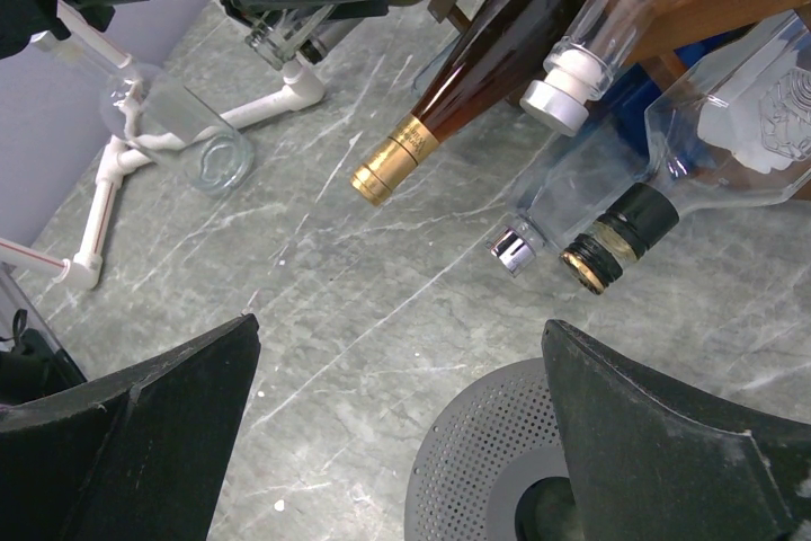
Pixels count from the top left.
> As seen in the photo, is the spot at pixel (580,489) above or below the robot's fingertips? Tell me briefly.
The spot at pixel (580,489) appears below the robot's fingertips in the photo.
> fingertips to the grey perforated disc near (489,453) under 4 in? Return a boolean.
false
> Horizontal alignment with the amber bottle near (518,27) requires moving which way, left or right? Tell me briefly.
The amber bottle near (518,27)? right.
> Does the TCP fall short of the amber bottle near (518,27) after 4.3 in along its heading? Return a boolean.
true
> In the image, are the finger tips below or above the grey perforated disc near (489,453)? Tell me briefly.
The finger tips appear above the grey perforated disc near (489,453) in the image.
